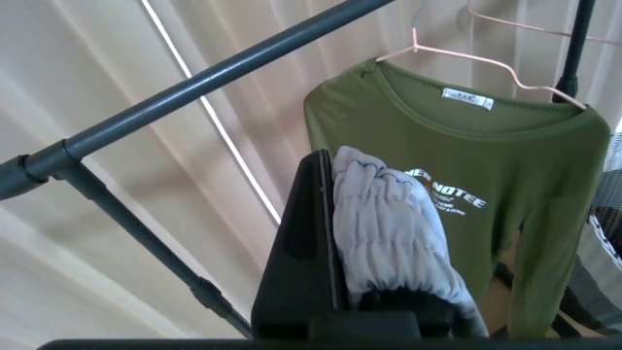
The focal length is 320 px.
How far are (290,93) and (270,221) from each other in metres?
0.34

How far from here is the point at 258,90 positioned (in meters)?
0.65

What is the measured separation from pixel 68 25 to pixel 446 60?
775 millimetres

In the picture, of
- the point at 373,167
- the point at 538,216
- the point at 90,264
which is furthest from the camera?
the point at 90,264

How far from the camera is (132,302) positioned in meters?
0.83

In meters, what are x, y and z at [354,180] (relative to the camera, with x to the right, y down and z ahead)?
(0.016, 0.002, 0.101)

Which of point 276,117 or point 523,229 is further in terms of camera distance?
point 276,117

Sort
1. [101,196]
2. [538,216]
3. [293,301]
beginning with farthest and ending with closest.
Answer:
[538,216] > [101,196] > [293,301]

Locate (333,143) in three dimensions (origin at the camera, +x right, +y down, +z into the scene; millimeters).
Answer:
(54, -61, 603)

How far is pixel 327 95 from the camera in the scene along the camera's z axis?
527 mm

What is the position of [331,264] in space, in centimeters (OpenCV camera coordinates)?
(0.7, 2.3, 8.1)

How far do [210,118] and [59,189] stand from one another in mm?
316

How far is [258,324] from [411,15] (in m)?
0.76

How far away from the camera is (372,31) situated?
0.66 metres

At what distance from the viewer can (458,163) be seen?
47.9 centimetres

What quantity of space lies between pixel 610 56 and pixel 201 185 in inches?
50.88

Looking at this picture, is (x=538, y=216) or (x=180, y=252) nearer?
(x=538, y=216)

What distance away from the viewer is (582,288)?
0.82m

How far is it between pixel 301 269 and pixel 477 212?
1.733 feet

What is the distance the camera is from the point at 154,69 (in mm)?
551

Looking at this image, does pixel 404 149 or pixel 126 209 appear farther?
pixel 404 149

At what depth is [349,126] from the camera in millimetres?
553

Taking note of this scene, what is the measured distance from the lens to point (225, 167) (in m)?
0.70
